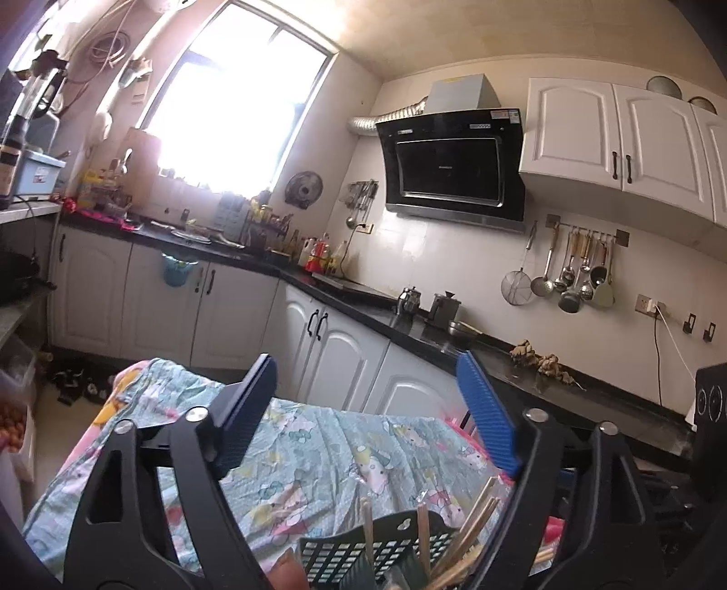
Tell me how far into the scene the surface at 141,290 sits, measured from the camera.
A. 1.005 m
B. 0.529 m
A.
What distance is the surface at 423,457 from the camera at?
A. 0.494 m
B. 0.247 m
A.
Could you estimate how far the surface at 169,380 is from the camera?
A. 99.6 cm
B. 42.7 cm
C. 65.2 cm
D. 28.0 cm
B.
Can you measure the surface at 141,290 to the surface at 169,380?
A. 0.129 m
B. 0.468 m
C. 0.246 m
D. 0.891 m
D.
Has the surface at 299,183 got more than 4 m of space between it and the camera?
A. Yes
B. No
B.
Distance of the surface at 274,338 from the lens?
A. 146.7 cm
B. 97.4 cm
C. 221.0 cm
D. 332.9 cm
A.
